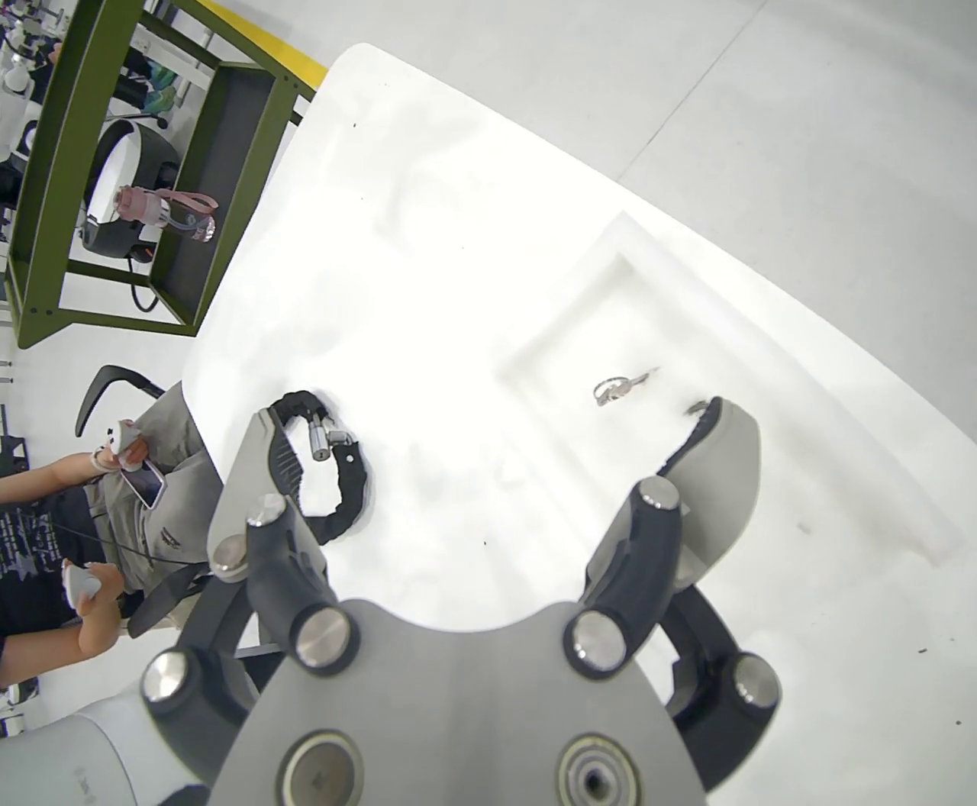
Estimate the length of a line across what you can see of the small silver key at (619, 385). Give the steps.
Actual size ≈ 4.7 cm
Endpoints: (595, 398), (654, 368)
Apparent size = √((654 - 595)² + (398 - 368)²) = 66 px
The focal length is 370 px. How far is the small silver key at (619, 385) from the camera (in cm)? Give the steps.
Depth = focal length · actual size / apparent size = 370 · 4.7 / 66 = 26.3 cm
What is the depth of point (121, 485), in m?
0.759
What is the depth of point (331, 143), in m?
0.437
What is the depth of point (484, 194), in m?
0.333
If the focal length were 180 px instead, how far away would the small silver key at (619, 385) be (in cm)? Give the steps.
Depth = focal length · actual size / apparent size = 180 · 4.7 / 66 = 12.8 cm
